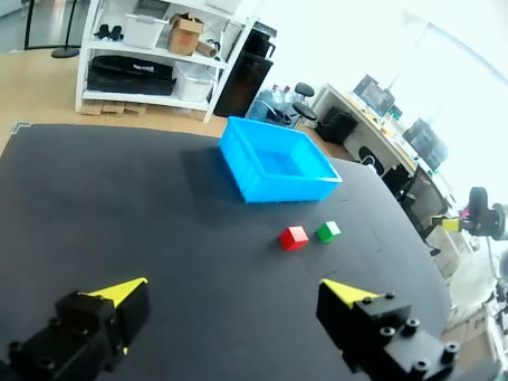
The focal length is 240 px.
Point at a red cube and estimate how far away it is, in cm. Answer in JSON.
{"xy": [293, 238], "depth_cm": 36.0}
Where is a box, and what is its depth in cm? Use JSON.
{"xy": [280, 188], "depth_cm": 40.6}
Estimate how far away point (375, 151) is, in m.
2.678
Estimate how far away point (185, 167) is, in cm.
40.6
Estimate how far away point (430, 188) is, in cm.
138.1
